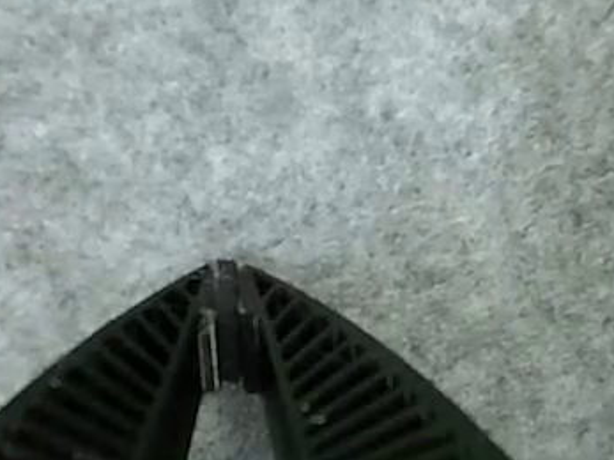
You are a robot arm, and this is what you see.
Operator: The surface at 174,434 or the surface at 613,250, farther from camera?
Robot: The surface at 613,250.
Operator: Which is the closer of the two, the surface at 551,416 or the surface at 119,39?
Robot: The surface at 119,39.
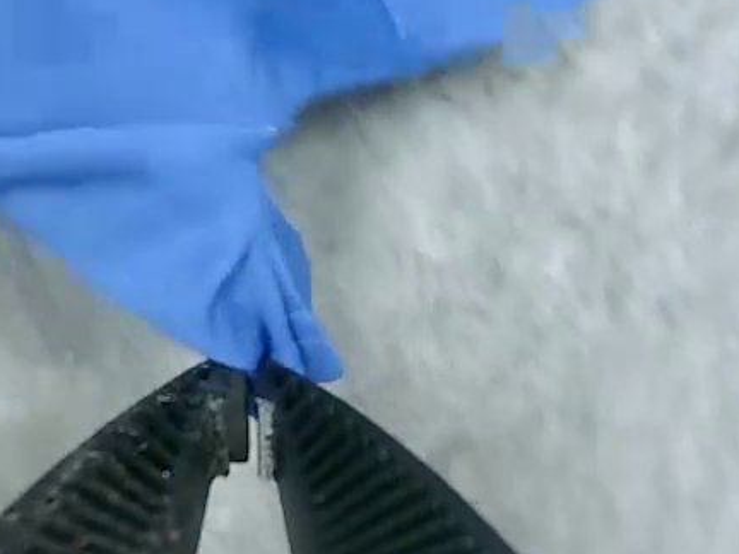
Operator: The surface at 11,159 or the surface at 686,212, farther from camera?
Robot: The surface at 686,212.
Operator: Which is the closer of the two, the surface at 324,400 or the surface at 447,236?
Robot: The surface at 324,400.
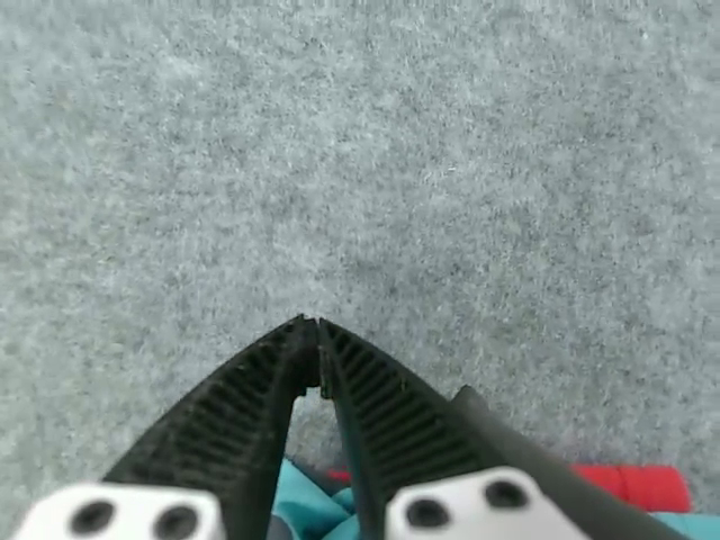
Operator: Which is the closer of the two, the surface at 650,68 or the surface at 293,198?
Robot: The surface at 293,198.
